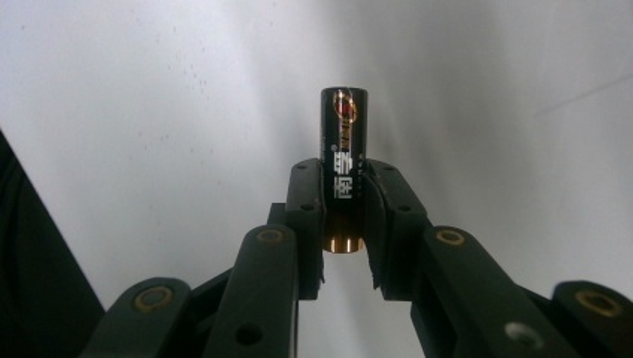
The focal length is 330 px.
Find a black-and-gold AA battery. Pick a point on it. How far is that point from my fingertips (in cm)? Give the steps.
Where the fingertips would meet: at (341, 197), depth: about 11.2 cm
Black-and-gold AA battery: at (344, 100), depth: about 9.6 cm
Ahead = object depth - fingertip depth = 9.6 - 11.2 = -1.6 cm
Right of the fingertips: about -0.1 cm
Down from the fingertips: about -3.0 cm
Total distance = sqrt(ahead^2 + right^2 + down^2) = sqrt((-1.6)^2 + (-0.1)^2 + (-3.0)^2) = 3.4 cm
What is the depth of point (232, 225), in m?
0.143
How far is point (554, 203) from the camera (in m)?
0.145
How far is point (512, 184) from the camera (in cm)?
14.3
